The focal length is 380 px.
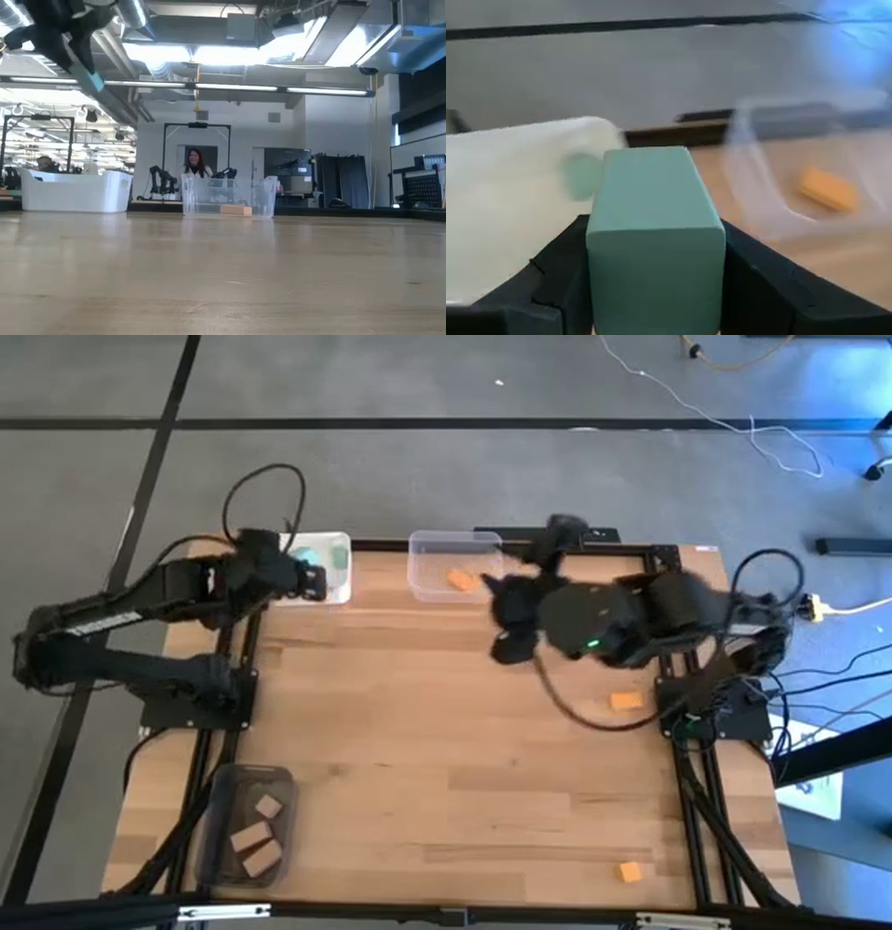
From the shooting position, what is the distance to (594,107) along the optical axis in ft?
5.058

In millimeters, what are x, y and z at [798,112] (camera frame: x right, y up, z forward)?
(148, 64, 463)

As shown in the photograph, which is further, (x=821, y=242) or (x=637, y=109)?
(x=637, y=109)

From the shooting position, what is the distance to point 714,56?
1947mm

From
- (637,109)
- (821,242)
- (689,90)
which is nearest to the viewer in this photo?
(821,242)

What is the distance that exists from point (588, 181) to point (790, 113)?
24.8 centimetres

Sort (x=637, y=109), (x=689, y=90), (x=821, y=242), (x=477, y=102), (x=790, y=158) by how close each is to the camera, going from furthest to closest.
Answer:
1. (x=689, y=90)
2. (x=637, y=109)
3. (x=477, y=102)
4. (x=790, y=158)
5. (x=821, y=242)

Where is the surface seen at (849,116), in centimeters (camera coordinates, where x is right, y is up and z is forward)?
(22.1, 6.3, 50.3)

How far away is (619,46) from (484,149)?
159.3 centimetres

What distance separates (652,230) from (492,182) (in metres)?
0.325

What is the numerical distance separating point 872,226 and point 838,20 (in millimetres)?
2349

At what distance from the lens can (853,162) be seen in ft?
1.705

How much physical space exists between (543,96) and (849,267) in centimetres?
135.6

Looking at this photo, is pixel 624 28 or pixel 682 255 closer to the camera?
pixel 682 255

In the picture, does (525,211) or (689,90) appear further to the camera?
(689,90)

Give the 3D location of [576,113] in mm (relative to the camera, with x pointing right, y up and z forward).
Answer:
(-378, 220, 1501)

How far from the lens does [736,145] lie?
1.353ft

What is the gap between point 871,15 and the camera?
2595 mm

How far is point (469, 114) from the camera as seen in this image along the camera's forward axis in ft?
4.484

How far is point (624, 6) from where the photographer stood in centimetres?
199.5

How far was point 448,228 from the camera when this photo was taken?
325 millimetres

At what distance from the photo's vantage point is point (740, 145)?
40.3 cm
